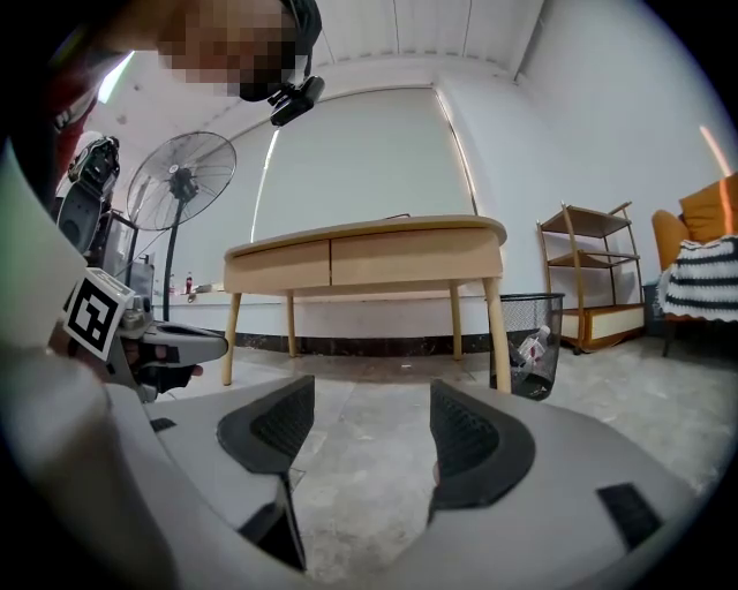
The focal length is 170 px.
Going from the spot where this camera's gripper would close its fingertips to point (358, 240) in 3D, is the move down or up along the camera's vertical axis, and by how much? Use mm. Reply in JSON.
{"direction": "up", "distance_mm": 176}

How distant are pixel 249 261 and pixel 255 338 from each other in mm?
744

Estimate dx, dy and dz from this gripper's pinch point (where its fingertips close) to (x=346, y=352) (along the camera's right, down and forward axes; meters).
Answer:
(-0.124, 0.252, 0.755)

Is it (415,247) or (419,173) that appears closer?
(415,247)

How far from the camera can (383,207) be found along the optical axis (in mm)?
1112

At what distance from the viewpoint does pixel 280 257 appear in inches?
17.07

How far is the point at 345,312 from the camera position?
881 mm

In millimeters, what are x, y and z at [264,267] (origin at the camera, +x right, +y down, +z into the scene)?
(-302, -70, 442)

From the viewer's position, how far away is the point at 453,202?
3.436ft

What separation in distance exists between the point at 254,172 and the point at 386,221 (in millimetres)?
1911

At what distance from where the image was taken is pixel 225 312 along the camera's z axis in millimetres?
1039

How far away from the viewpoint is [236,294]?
1.635 feet

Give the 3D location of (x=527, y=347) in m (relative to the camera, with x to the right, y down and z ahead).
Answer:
(0.410, 0.145, 0.357)

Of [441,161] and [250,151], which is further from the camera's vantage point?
[250,151]

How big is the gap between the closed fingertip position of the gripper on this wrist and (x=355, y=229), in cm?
33.3

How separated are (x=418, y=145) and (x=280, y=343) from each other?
1.729 meters

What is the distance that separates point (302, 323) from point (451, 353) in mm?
791

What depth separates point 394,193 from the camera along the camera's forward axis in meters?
1.109

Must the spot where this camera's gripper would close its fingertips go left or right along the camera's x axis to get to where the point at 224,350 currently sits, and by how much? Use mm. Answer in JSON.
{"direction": "left", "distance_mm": 177}

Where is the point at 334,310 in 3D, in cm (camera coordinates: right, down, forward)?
(-19.2, 9.3, 89.0)

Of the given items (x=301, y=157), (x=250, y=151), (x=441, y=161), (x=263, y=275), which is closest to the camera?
(x=263, y=275)

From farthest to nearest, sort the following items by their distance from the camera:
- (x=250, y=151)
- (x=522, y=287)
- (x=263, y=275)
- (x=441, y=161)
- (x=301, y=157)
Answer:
(x=250, y=151), (x=301, y=157), (x=441, y=161), (x=522, y=287), (x=263, y=275)

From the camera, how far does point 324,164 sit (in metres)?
1.217

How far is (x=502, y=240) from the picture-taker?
1.288ft

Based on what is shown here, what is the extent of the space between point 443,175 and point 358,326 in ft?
3.918

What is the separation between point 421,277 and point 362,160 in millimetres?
1290
